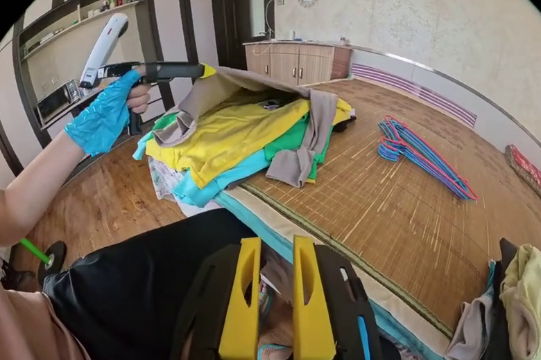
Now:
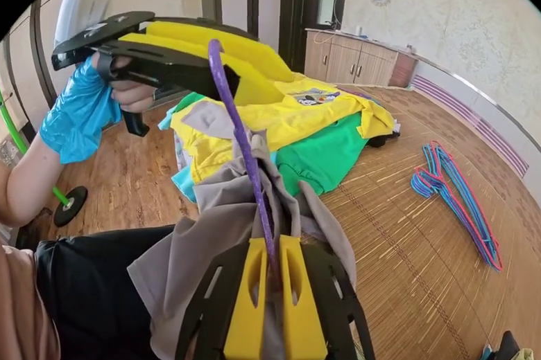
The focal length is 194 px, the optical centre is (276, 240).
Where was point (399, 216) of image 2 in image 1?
[380, 178]
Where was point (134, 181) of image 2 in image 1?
[111, 223]
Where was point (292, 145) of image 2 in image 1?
[273, 143]
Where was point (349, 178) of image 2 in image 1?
[329, 160]
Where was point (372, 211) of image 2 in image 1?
[357, 179]
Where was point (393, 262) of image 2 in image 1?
[389, 212]
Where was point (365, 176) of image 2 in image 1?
[340, 155]
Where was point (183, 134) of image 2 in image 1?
[165, 155]
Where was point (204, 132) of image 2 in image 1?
[189, 147]
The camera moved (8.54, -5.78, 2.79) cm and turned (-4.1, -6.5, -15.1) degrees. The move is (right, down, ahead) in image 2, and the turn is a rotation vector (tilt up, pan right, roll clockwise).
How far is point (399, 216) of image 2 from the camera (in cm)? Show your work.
In image 1: (380, 178)
Lens distortion: too large to triangulate
Estimated depth ≈ 39.7 cm
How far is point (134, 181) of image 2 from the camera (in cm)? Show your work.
In image 1: (111, 223)
Lens distortion: too large to triangulate
Estimated depth ≈ 128.2 cm
